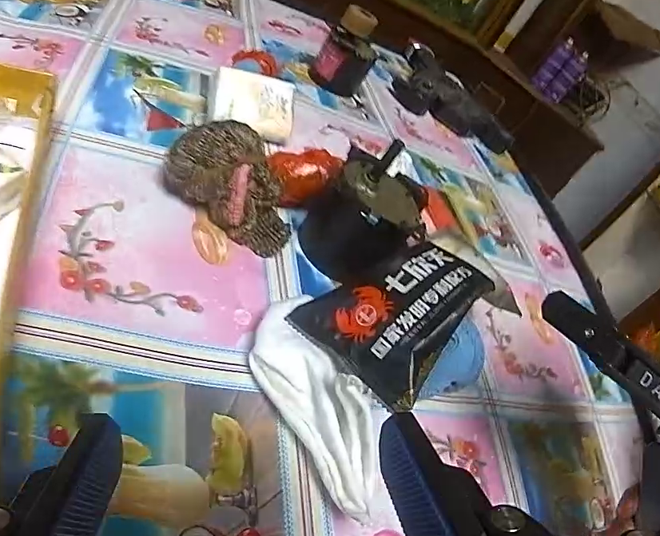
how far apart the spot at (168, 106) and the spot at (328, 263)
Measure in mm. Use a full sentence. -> Taking depth into account, the spot at (168, 106) and the spot at (328, 263) are 167 millimetres apart.
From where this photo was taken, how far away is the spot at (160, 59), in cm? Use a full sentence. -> The range from the camera to the spot at (160, 59) is 37.4 centimetres.
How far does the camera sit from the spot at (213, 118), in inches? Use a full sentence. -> The distance from the camera to the spot at (213, 118) is 12.9 inches.
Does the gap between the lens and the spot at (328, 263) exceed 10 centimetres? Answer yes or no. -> Yes.
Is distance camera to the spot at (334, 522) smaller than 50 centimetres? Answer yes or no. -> Yes.
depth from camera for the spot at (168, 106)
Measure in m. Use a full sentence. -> Seen from the camera, the spot at (168, 106) lies at a depth of 0.334 metres.
